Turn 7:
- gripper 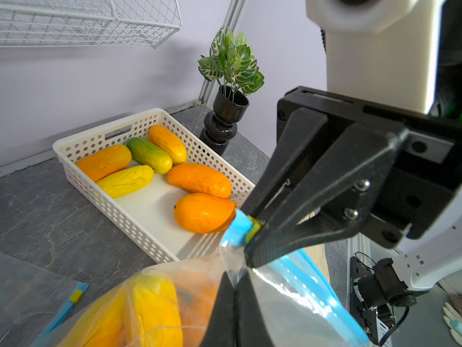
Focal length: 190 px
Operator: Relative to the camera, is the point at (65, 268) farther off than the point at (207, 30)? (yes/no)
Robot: No
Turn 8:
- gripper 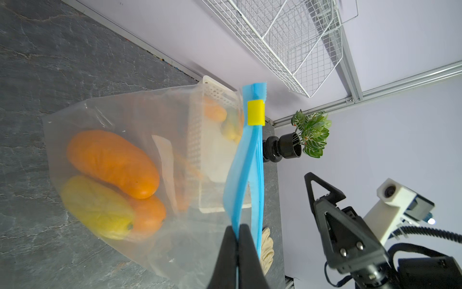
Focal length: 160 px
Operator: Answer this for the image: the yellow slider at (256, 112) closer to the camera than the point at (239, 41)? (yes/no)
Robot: Yes
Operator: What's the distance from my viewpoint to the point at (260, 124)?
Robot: 99 mm
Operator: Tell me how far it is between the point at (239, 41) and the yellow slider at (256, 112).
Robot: 434 mm
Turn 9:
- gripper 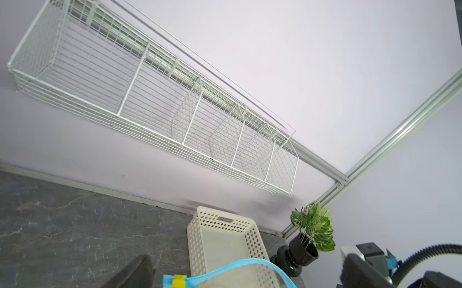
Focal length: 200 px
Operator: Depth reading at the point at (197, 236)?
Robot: 548 mm
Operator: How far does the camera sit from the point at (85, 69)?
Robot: 420 mm
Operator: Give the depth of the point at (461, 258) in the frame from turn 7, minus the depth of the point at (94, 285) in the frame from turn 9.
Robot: -64 mm
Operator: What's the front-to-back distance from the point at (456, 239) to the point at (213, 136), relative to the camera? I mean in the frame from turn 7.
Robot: 228 mm
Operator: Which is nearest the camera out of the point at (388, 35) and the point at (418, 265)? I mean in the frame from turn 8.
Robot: The point at (418, 265)
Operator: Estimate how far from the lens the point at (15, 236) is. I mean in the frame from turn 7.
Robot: 299 mm
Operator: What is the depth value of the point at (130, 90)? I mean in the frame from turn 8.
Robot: 378 mm
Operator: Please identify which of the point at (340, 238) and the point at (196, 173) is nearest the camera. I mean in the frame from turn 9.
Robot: The point at (196, 173)
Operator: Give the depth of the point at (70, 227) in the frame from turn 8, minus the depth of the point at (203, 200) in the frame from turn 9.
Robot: -442 mm
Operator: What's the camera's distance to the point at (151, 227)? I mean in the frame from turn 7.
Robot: 393 mm
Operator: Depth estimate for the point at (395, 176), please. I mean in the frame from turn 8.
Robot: 596 mm
